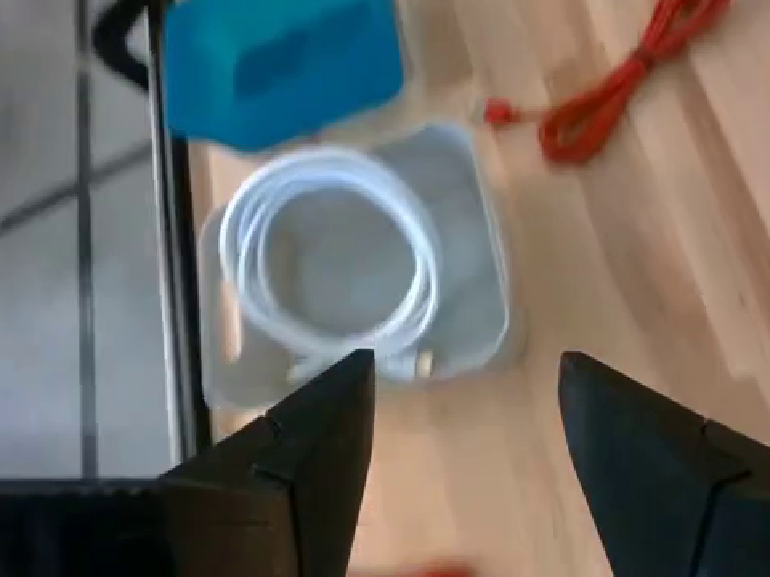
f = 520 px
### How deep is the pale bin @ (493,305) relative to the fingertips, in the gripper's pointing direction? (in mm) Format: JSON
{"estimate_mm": 227}

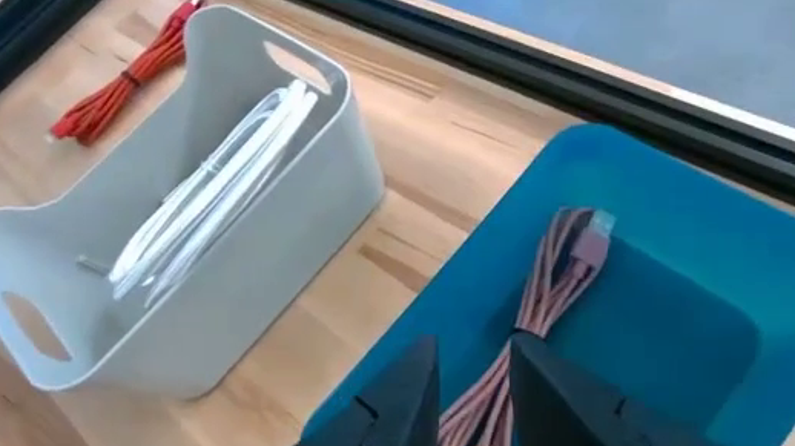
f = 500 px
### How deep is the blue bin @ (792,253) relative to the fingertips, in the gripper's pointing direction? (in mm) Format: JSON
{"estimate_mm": 82}

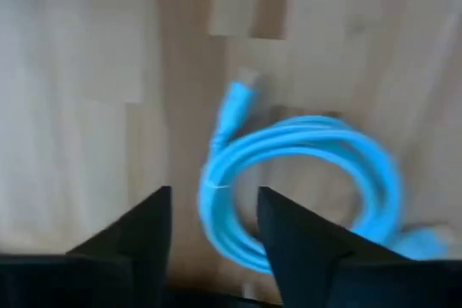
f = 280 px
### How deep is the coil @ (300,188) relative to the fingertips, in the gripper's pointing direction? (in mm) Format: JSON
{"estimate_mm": 92}

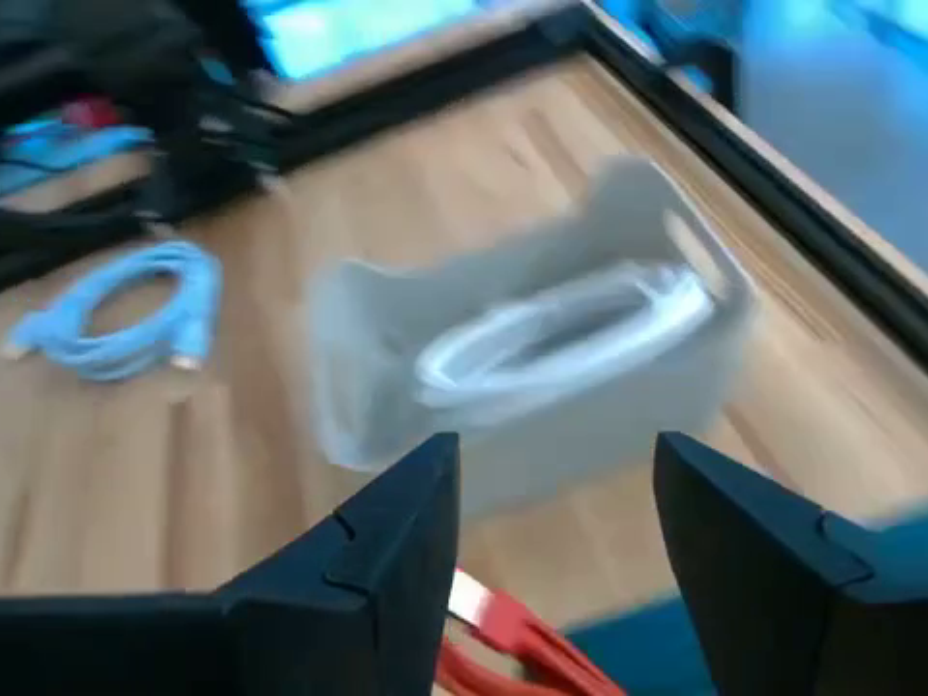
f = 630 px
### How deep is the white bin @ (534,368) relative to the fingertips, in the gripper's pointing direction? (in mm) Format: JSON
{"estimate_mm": 133}

